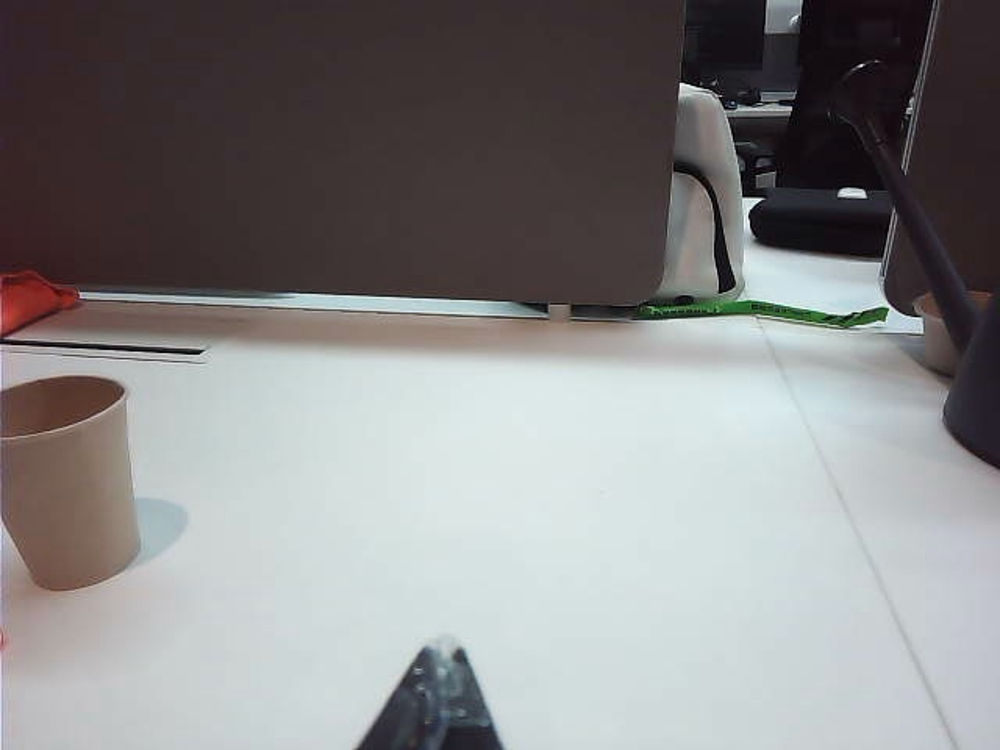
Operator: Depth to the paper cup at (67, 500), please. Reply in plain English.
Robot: The paper cup at (67, 500) lies at roughly 34.4 cm from the camera.
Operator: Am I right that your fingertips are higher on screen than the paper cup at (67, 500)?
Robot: No.
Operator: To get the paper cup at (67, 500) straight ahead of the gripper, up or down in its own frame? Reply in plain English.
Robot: In the gripper frame, the vertical direction toward the paper cup at (67, 500) is down.
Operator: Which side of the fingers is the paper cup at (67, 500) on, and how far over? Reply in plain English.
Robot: The side offset from the fingertips to the paper cup at (67, 500) works out to 20.8 cm left.
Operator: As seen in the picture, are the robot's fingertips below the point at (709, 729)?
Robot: No.
